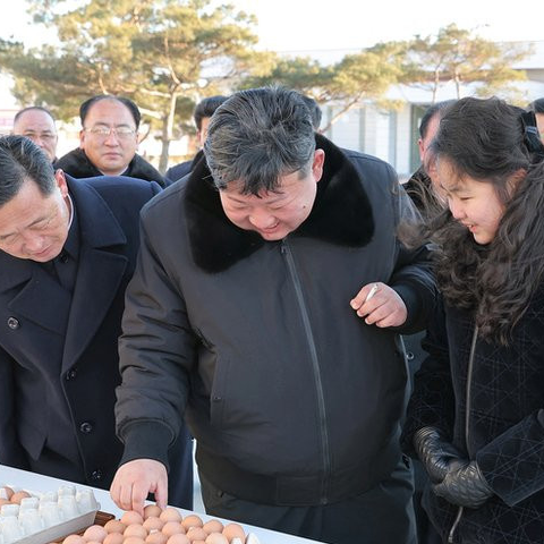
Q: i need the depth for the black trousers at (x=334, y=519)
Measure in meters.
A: roughly 2.72 m
